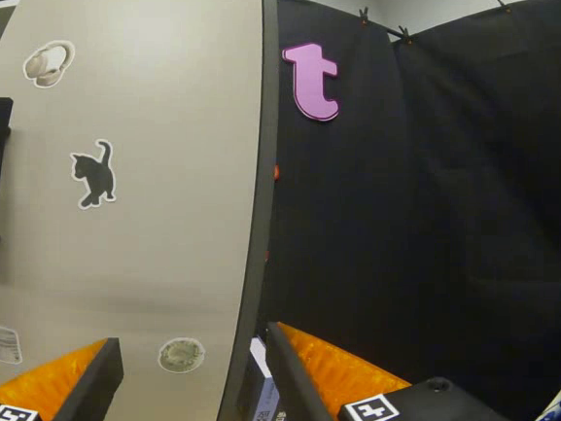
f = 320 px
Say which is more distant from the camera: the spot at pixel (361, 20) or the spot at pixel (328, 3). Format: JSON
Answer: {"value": "spot at pixel (328, 3)"}
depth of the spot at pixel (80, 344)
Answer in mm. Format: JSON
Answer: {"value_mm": 209}
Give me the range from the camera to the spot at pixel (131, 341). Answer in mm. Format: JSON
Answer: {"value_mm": 233}
